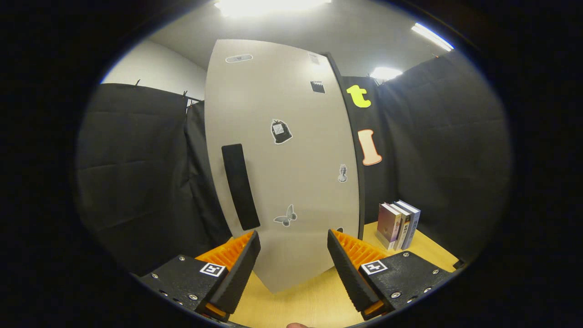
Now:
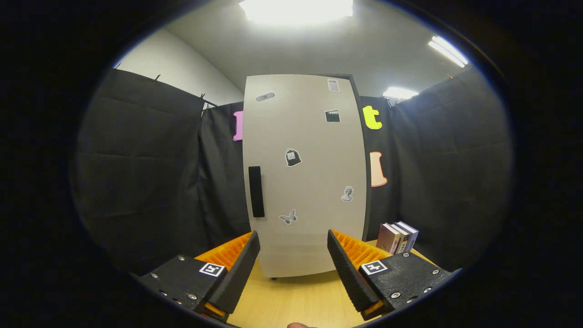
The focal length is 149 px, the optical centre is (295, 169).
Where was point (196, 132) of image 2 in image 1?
[182, 129]
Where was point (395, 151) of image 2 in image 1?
[387, 129]
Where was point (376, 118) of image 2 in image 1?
[364, 97]
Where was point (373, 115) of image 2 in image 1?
[361, 93]
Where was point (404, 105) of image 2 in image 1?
[392, 83]
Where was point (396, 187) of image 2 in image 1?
[391, 164]
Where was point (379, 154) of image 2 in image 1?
[370, 131]
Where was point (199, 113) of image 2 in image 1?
[183, 110]
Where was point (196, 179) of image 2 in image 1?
[188, 176]
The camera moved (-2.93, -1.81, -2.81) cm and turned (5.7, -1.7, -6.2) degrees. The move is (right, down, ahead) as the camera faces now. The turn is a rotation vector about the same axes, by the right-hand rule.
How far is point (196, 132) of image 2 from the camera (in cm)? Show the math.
Match in image 1: (182, 129)
Lens distortion: too large to triangulate
Depth by eye: about 101.7 cm
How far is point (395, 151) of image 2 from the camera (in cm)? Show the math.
Match in image 1: (387, 129)
Lens distortion: too large to triangulate
Depth by eye: about 102.9 cm
